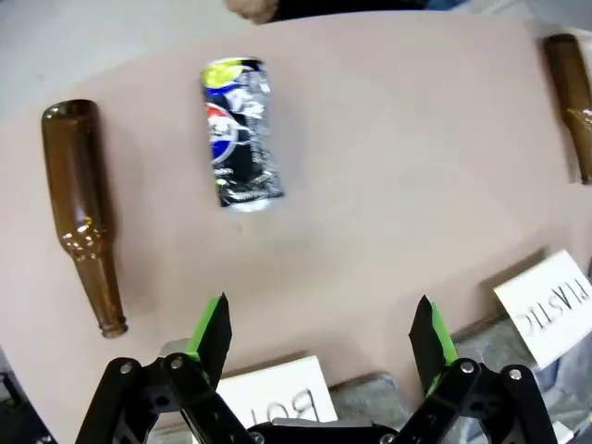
Is the camera more than 53 cm away from point 458,177?
=> No.
Report the depth value at the dark can near 240,135.
=> ~23.6 cm.
Going by depth from the camera, is the brown bottle near 80,207 the nearer one relative to point 298,76?
=> Yes.
